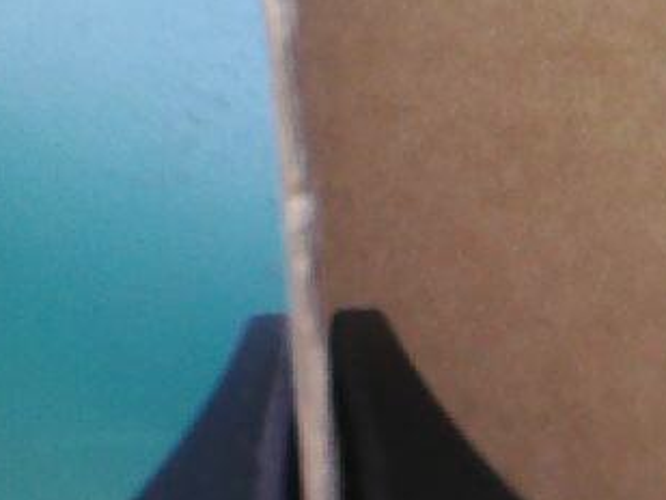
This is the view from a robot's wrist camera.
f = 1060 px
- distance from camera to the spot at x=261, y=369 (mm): 103
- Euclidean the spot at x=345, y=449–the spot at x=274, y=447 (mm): 8
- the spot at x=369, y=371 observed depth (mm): 102
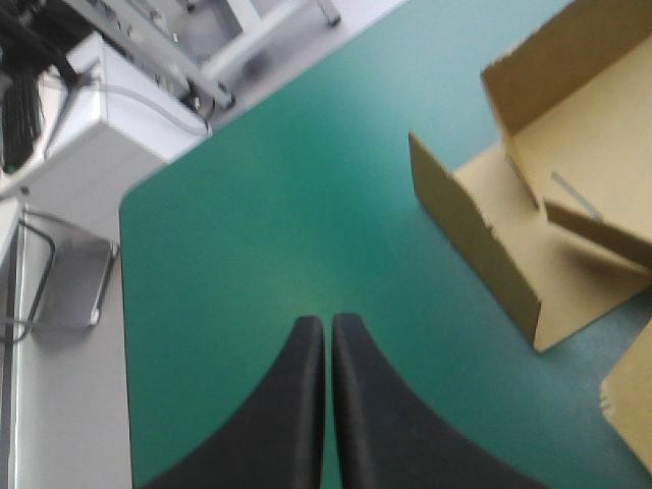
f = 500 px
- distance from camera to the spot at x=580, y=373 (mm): 348
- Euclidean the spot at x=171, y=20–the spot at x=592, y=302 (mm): 3092
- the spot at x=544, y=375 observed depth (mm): 358
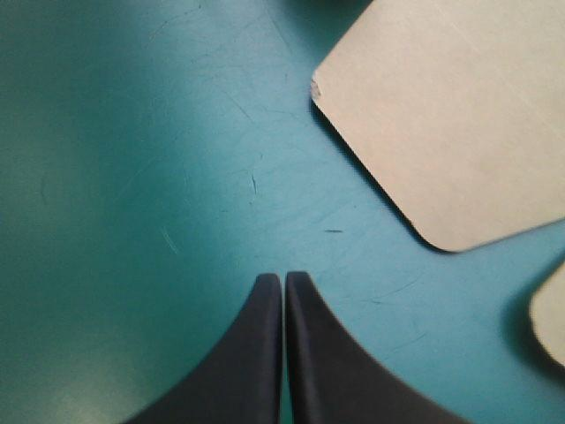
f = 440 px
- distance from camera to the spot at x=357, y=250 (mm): 209
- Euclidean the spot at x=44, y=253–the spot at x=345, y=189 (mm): 148
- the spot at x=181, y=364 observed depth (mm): 194
